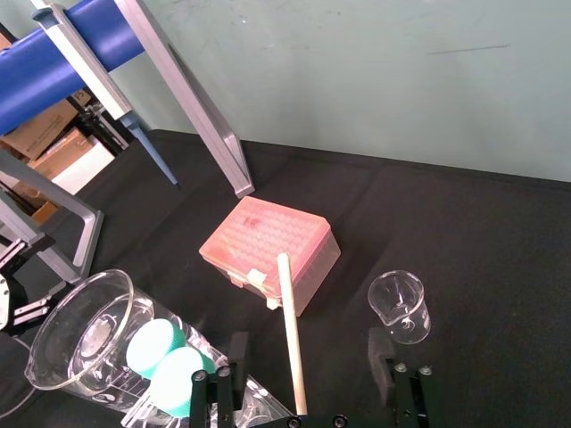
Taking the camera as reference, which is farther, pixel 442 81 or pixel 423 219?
pixel 442 81

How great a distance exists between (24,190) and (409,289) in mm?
2572

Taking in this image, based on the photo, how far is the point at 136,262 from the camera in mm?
496

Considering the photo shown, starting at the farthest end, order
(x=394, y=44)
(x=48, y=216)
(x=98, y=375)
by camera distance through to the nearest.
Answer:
(x=48, y=216) → (x=394, y=44) → (x=98, y=375)

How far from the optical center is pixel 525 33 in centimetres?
47.8

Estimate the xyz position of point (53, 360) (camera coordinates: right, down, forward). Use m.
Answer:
(-0.184, 0.111, 0.273)

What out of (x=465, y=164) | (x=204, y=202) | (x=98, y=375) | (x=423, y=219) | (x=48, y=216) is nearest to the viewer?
(x=98, y=375)

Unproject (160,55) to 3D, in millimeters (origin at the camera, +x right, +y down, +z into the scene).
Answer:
(-145, -185, 393)

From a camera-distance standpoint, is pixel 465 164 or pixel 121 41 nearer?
pixel 121 41

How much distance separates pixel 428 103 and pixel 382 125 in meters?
0.13

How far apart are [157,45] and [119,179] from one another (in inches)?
15.55

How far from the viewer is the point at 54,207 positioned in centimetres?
196.3

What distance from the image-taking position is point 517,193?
0.32 m

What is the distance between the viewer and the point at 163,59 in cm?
39.5

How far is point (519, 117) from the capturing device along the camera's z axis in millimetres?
573

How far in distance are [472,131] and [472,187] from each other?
0.37 meters

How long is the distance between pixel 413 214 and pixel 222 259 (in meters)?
0.20

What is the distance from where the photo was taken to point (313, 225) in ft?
1.05

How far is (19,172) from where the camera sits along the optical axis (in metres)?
0.50

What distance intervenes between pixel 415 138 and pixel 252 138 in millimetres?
568

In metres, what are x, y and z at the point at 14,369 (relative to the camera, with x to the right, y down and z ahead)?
(-0.357, 0.196, 0.454)

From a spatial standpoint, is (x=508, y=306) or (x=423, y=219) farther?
(x=423, y=219)

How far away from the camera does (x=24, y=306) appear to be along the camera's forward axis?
350 millimetres
